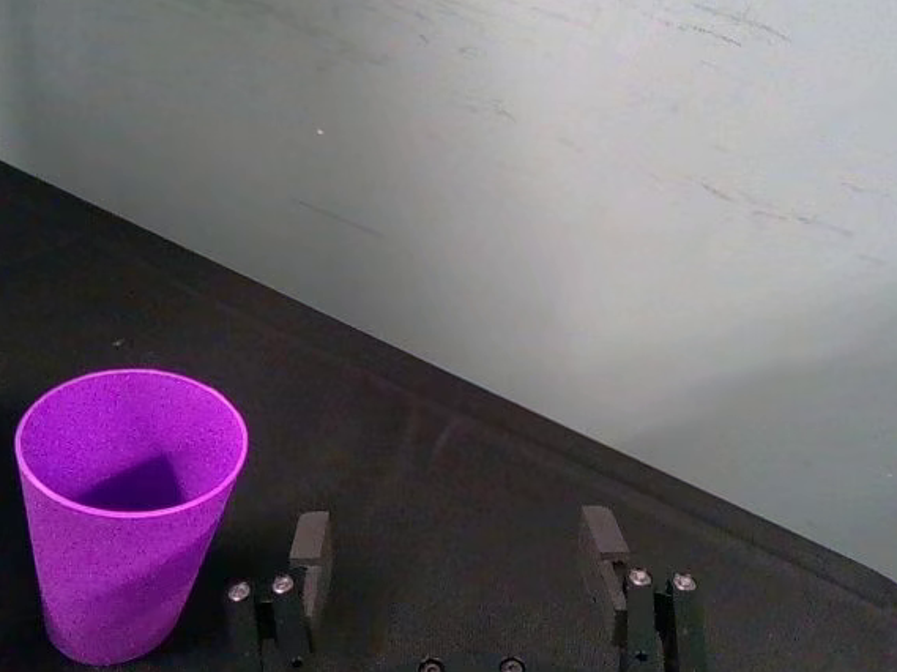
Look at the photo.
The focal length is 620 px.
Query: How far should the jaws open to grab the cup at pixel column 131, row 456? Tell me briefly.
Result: About 0.057 m.
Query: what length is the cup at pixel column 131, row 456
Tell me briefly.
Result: 0.096 m or so.
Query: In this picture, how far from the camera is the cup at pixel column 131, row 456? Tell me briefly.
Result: Estimated at 0.228 m.
